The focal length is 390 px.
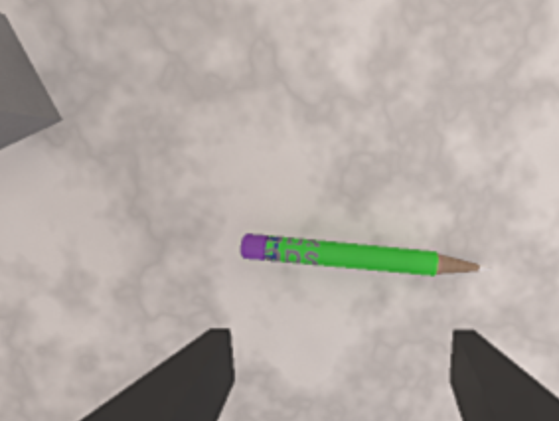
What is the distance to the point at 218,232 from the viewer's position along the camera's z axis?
0.16m

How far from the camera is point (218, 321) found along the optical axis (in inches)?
6.34

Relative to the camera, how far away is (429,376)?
0.15 m

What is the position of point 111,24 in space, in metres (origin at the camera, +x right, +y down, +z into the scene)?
(-0.056, -0.066, 0.155)

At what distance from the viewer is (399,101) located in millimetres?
137

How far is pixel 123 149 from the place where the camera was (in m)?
0.16

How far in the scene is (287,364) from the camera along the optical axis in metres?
0.16

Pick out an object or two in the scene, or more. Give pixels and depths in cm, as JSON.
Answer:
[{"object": "pen", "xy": [352, 255], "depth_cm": 13.8}]

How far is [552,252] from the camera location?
0.433ft

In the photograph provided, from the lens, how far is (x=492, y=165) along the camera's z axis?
13.3 centimetres

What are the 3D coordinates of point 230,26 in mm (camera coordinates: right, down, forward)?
(-15, -66, 147)
